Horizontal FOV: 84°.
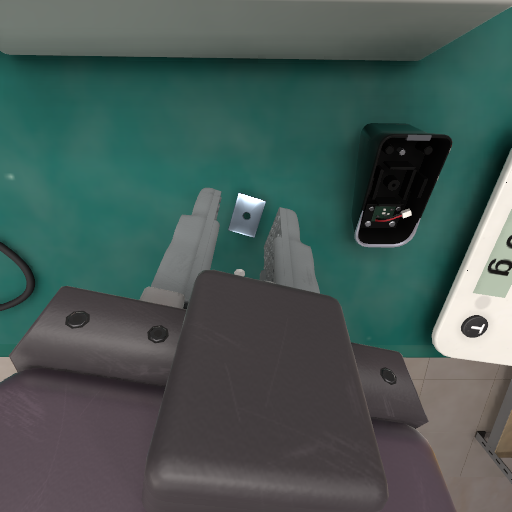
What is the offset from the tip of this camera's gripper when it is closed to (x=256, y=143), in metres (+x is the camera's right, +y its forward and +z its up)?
(0.007, 0.022, 0.052)

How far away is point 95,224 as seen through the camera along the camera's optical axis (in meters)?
0.195

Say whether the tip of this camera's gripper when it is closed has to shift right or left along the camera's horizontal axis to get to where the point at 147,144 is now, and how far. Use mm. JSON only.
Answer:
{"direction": "left", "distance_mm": 62}

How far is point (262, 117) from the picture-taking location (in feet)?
0.572

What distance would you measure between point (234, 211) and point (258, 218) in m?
0.017

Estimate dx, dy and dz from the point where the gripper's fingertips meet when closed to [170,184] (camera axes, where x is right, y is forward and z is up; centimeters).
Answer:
(-5.0, 3.0, 2.7)

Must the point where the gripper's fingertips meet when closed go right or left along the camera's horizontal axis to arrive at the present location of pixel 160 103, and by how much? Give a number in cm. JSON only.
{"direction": "left", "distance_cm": 5.2}

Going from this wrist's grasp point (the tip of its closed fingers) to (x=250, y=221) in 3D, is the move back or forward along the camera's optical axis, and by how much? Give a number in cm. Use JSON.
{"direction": "forward", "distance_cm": 3.6}

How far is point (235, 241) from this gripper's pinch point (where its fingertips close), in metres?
0.045

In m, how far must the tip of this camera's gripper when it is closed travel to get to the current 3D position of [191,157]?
0.061

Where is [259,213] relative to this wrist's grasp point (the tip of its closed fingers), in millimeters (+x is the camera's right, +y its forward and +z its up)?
(9, 34, 9)

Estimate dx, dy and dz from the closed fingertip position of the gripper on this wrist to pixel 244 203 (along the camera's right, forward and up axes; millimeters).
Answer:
(-1, 32, 15)

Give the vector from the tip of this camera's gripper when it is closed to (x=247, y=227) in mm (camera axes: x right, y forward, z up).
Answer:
(1, 37, 0)

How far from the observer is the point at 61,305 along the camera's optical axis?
6.5 centimetres

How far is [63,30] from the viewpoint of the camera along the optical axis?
0.419 feet

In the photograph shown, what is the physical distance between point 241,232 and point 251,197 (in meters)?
0.025

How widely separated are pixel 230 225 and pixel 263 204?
27 millimetres

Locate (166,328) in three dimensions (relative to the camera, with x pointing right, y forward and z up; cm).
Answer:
(-2.2, 6.8, -1.7)

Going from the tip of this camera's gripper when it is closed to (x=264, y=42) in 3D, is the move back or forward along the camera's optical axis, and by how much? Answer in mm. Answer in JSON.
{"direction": "back", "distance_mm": 18}

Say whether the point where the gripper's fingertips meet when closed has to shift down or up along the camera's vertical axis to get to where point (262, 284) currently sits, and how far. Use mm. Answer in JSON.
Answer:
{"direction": "down", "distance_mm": 26}
